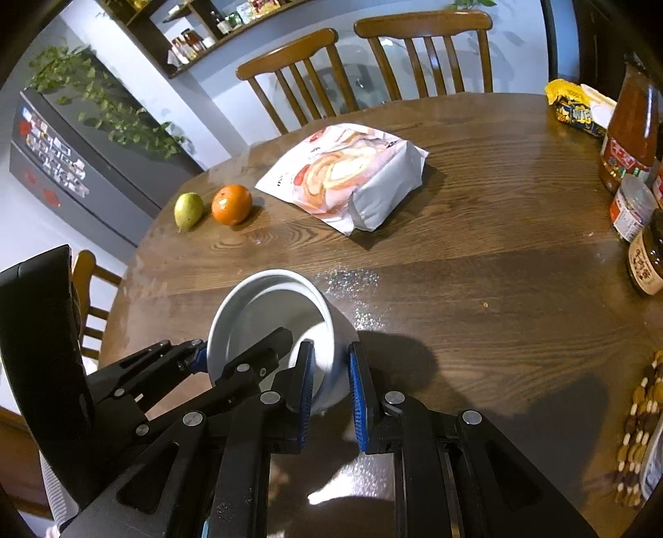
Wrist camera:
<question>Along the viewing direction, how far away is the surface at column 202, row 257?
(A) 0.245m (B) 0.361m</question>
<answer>(B) 0.361m</answer>
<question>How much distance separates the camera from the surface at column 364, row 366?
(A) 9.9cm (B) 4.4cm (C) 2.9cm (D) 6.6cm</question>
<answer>(A) 9.9cm</answer>
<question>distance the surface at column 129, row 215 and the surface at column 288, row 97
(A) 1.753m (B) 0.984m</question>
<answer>(B) 0.984m</answer>
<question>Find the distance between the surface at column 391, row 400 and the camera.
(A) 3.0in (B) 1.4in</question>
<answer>(A) 3.0in</answer>
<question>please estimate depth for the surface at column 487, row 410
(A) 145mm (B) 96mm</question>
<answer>(A) 145mm</answer>
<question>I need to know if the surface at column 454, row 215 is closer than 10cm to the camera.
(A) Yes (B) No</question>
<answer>(B) No</answer>
